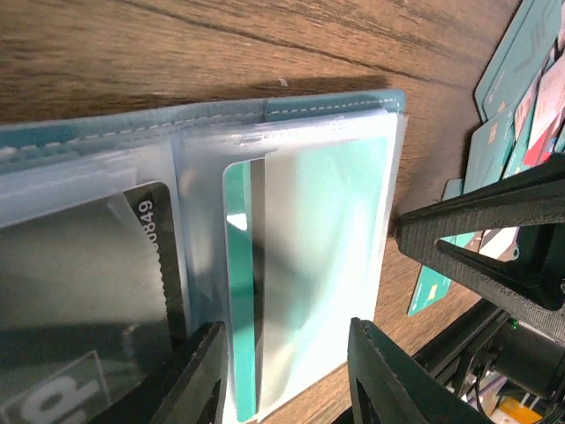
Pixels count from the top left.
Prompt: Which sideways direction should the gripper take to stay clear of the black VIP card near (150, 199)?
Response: right

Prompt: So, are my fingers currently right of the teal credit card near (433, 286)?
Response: no

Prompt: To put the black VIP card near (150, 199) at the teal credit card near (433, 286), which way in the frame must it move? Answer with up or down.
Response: down

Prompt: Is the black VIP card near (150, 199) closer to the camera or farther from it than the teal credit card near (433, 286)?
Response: closer

